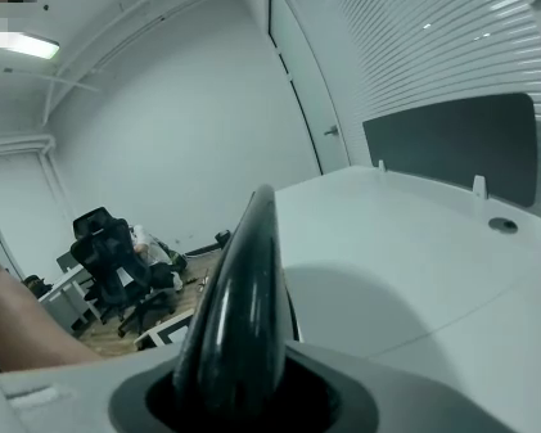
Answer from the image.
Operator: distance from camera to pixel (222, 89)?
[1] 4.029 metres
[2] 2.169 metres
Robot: 2
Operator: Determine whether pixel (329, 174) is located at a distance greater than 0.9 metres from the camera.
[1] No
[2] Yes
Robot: 2
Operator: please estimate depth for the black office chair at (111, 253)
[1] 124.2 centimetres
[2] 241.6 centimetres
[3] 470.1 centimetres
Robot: 1
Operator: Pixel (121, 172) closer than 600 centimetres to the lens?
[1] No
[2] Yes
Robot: 2
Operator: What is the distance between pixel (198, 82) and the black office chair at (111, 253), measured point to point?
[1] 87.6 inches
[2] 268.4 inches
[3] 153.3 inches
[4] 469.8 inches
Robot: 1
